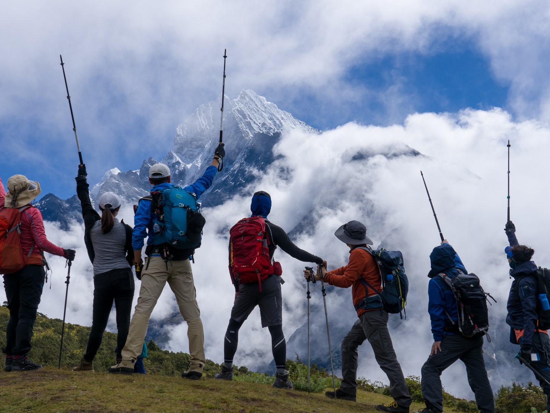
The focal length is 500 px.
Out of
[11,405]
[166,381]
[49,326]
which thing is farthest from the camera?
[49,326]

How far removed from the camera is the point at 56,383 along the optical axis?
5789 mm

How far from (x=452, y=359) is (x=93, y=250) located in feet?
17.1

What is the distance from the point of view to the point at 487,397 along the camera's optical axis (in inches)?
261

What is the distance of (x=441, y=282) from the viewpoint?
6.82 metres

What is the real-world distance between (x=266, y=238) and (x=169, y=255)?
1359 millimetres

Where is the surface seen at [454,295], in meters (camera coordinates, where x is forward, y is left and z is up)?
(6.73, -2.49, -1.23)

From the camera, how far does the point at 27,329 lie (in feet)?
22.7

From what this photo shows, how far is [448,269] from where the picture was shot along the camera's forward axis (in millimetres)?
6981

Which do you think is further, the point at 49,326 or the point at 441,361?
the point at 49,326

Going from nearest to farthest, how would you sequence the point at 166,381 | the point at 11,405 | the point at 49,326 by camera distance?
the point at 11,405 → the point at 166,381 → the point at 49,326

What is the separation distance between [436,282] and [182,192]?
379 centimetres

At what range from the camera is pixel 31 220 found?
23.5 feet

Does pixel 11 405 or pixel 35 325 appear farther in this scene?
pixel 35 325

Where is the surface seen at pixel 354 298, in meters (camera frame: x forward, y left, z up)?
(7.17, -1.17, -1.34)

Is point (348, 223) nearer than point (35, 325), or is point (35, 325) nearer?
point (348, 223)

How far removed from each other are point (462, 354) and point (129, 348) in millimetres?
4572

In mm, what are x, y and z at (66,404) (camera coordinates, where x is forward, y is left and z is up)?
(4898, 2026, -1924)

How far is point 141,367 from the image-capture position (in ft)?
24.3

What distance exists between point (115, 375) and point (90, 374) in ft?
1.10

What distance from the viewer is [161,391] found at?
5.73 metres

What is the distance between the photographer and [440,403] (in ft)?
21.3

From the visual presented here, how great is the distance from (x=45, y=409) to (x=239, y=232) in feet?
10.7
